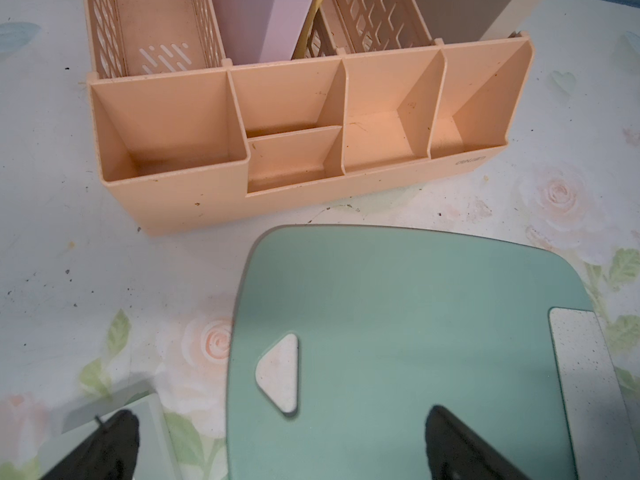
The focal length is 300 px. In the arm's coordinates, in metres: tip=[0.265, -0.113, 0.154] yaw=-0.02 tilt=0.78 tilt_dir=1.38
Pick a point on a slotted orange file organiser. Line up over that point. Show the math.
Slotted orange file organiser: at (197, 198)
Where the gripper would land: (252, 360)
Error right in the image ~ -0.044 m
Error up in the image ~ 0.100 m
Image right, in the arm's axes = (cos(yaw), sin(yaw)) = (cos(-0.02), sin(-0.02)) = (1.000, -0.020)
Image up, in the arm's axes = (-sin(yaw), cos(yaw)) = (0.020, 1.000)
Move = error right * image right + error up * image up = -0.044 * (1.000, -0.020) + 0.100 * (0.020, 1.000) = (-0.042, 0.101) m
Target = tip + move = (0.265, -0.113) + (-0.042, 0.101) = (0.223, -0.012) m
Distance to move = sqrt((-0.042)**2 + 0.101**2) = 0.109 m
Lined up before the move (within 0.02 m)? 0.109 >= 0.02, so no
